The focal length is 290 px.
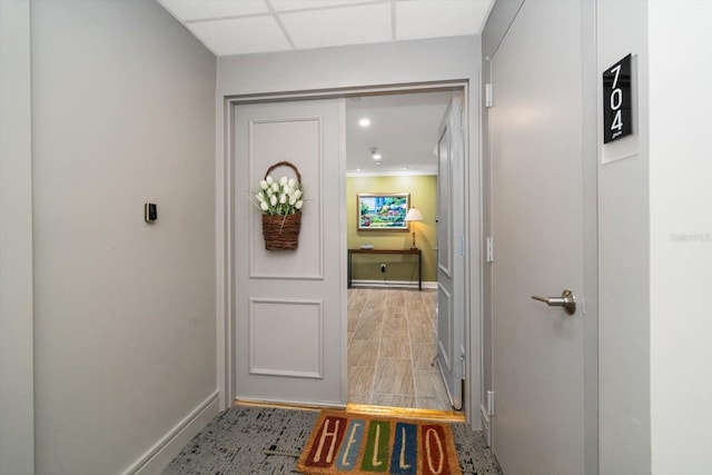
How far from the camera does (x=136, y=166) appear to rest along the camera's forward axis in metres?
1.41

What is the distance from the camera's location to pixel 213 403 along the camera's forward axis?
1.95 m

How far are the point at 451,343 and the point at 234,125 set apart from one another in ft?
7.25

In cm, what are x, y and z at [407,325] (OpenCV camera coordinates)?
(70, 119, 393)

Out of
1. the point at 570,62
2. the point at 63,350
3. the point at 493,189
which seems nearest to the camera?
the point at 570,62

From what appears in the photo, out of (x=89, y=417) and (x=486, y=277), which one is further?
(x=486, y=277)

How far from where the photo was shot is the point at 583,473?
33.6 inches

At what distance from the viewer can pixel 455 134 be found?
1989mm

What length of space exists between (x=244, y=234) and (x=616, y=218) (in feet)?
6.63

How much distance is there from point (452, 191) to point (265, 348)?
176 centimetres

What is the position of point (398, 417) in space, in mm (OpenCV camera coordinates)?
(283, 1190, 1921)

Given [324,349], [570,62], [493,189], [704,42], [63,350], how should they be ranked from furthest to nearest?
[324,349]
[493,189]
[63,350]
[570,62]
[704,42]

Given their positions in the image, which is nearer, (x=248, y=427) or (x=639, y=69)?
(x=639, y=69)

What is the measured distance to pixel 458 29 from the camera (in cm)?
174

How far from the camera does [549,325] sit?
1.04 m

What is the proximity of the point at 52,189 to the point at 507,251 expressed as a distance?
74.3 inches

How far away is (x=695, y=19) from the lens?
60 centimetres

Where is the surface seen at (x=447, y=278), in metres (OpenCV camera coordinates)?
(0.70, 0.32, 2.23)

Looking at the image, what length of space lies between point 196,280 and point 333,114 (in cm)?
143

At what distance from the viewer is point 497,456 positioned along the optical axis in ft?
4.99

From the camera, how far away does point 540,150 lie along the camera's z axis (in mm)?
1091

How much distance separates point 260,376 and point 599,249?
6.98ft

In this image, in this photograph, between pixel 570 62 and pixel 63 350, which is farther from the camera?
pixel 63 350
